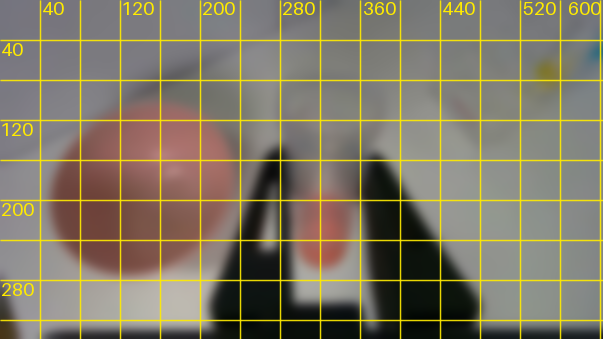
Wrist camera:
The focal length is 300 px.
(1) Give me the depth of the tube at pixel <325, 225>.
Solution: approximately 12.4 centimetres
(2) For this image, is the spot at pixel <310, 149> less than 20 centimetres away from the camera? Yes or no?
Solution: yes
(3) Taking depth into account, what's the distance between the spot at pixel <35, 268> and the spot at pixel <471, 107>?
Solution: approximately 49.4 centimetres
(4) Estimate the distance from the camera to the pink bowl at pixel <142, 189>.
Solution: approximately 31.4 centimetres
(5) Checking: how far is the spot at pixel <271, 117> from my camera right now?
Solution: approximately 35.9 centimetres
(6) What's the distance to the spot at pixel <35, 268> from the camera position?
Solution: approximately 30.2 centimetres
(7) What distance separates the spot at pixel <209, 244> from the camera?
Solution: approximately 31.5 centimetres
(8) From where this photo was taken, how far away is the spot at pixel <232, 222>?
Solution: approximately 32.3 centimetres
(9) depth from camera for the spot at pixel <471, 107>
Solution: approximately 34.4 centimetres
